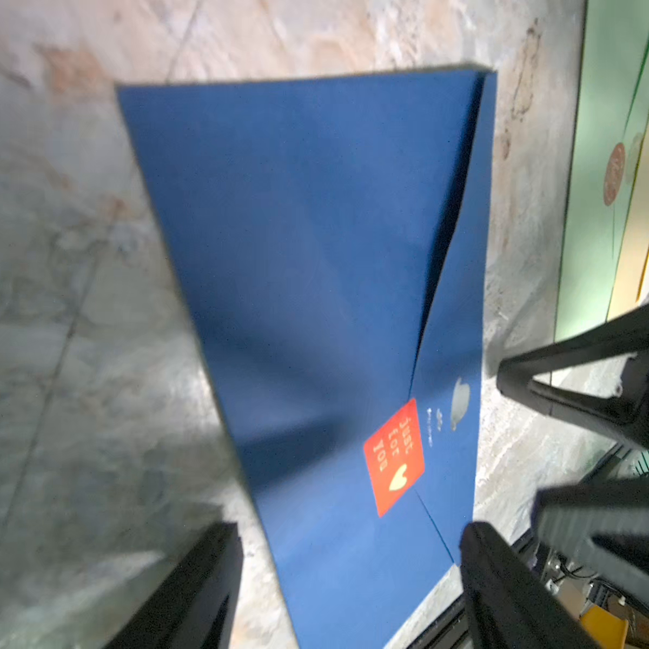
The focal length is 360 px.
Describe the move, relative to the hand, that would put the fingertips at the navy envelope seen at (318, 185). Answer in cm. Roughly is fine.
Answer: left 1 cm, then up 8 cm, then forward 3 cm
